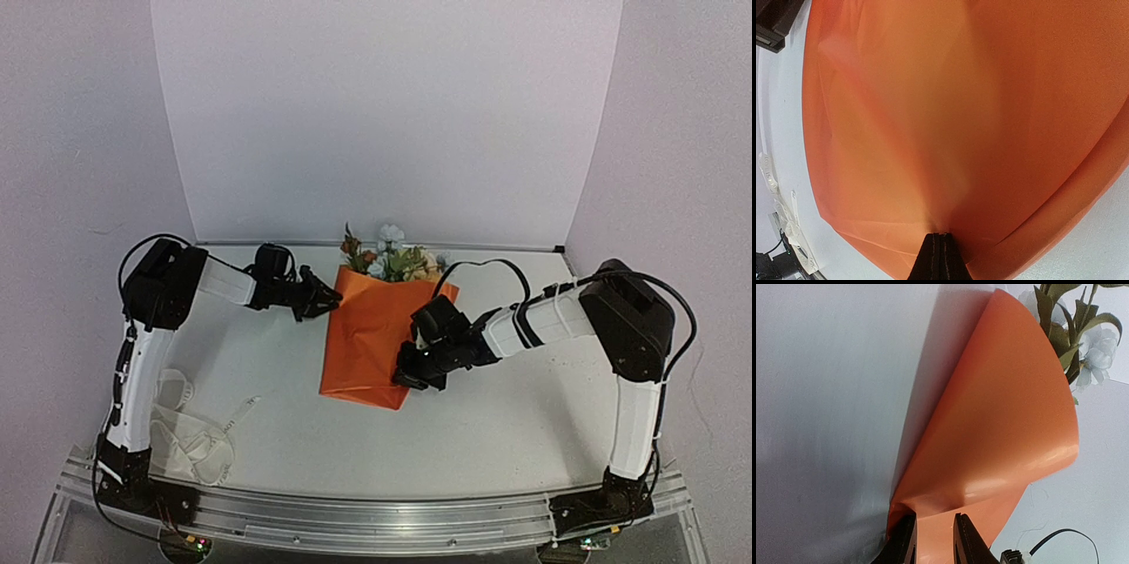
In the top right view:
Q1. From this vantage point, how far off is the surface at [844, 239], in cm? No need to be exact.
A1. 17 centimetres

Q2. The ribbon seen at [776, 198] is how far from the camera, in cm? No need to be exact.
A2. 35 centimetres

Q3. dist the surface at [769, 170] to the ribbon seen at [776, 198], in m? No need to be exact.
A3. 0.07 metres

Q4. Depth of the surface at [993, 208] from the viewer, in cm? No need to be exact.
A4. 8 centimetres

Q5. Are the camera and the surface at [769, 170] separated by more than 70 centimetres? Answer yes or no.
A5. no

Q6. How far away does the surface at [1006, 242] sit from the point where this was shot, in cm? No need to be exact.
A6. 8 centimetres

